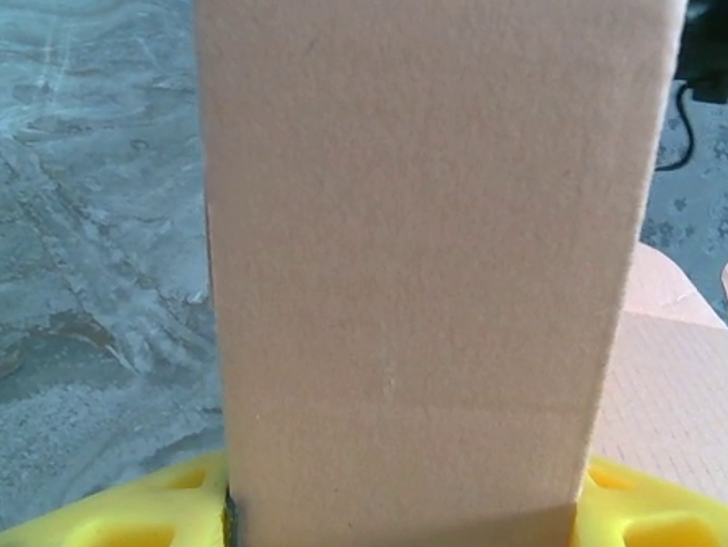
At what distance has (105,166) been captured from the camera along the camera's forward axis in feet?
1.356

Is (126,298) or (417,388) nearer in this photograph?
(417,388)

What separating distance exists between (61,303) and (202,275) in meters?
0.082

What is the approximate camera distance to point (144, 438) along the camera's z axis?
288 millimetres

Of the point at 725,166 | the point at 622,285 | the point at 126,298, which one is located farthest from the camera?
the point at 725,166

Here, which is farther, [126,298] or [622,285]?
[126,298]

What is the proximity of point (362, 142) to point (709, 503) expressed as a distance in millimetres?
56

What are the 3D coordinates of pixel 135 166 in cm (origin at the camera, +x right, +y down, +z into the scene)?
(-15.2, -7.1, 42.7)

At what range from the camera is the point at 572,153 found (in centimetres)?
5.5

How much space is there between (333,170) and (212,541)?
0.040 meters

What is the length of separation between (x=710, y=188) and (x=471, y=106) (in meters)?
0.670

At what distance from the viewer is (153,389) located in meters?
0.308

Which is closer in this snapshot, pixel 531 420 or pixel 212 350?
pixel 531 420

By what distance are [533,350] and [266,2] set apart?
0.131 ft

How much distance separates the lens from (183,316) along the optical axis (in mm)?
350

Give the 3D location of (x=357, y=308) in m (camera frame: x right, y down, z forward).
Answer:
(-0.001, 0.003, 0.062)

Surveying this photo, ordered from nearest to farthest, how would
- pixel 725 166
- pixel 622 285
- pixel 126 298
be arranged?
pixel 622 285 < pixel 126 298 < pixel 725 166

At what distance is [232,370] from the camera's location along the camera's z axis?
0.065 meters

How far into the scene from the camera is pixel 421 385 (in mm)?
65

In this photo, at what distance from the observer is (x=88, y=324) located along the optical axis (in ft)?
1.046

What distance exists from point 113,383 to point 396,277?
0.897 feet

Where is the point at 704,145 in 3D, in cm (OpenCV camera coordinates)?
(33.3, -12.5, 60.9)

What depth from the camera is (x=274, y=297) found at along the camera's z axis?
62mm
